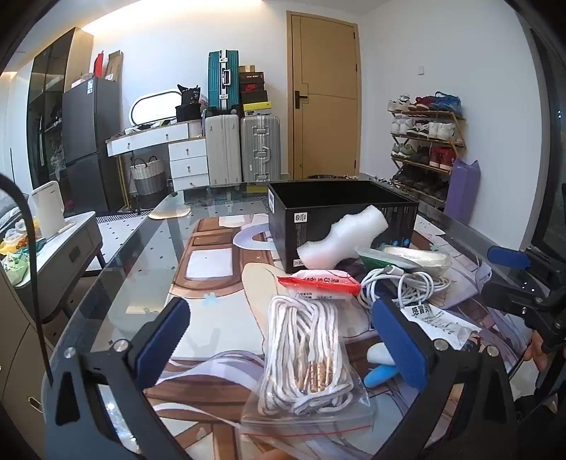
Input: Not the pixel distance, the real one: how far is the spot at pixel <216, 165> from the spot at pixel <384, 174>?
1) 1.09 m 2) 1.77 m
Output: 2) 1.77 m
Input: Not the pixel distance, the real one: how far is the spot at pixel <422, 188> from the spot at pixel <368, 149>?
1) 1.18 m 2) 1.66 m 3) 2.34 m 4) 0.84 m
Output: 1) 1.18 m
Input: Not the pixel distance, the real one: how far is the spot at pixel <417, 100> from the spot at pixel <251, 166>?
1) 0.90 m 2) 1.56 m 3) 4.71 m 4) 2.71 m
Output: 2) 1.56 m
